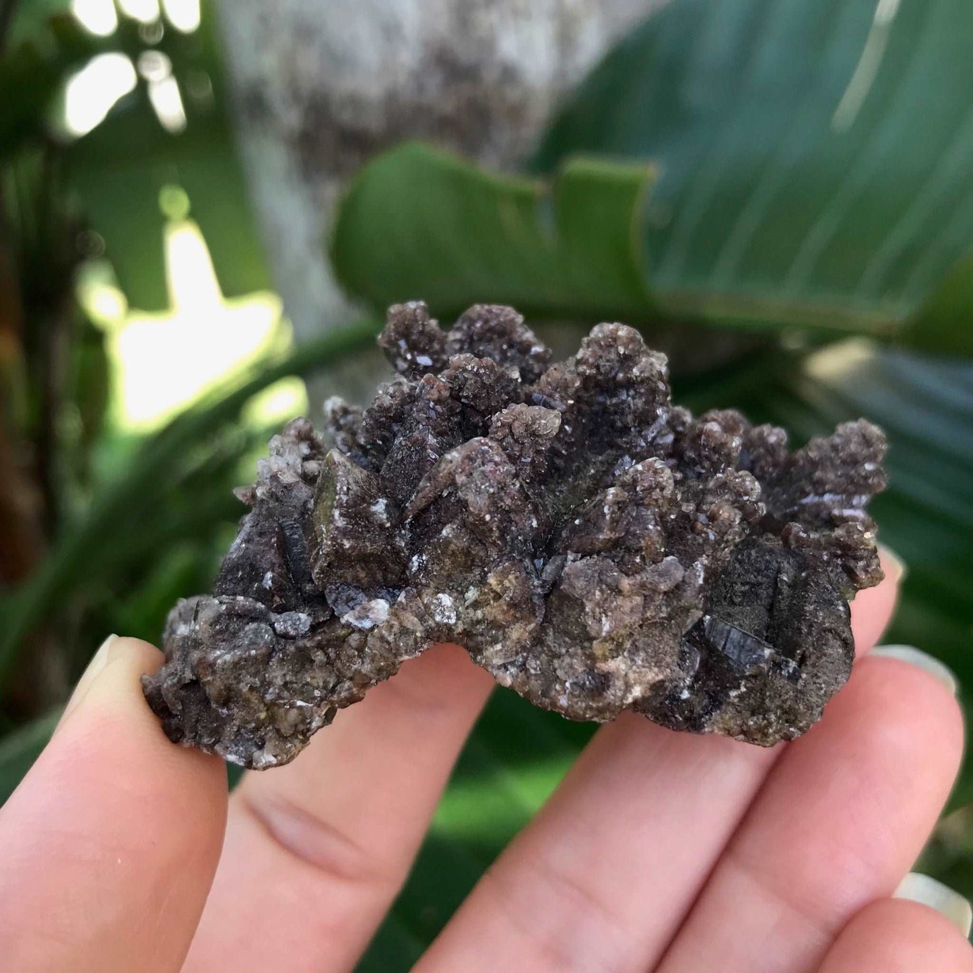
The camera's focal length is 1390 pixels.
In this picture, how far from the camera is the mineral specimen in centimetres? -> Estimated at 12.4 centimetres.
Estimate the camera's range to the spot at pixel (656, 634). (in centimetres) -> 12.2 centimetres or so.
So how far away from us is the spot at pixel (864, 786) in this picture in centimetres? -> About 13.9 centimetres.
